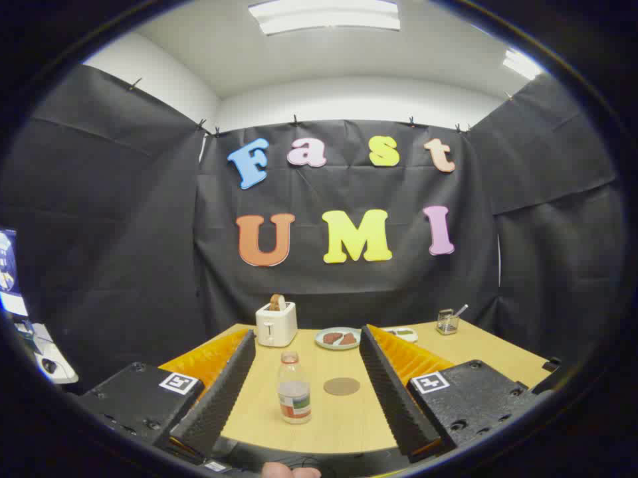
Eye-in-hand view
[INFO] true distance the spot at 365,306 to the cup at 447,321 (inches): 17
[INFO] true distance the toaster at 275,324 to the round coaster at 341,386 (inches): 14
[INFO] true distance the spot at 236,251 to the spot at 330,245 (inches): 20
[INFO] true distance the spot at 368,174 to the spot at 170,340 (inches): 60
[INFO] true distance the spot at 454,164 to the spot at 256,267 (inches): 58
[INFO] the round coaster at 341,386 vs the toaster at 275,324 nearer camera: round coaster
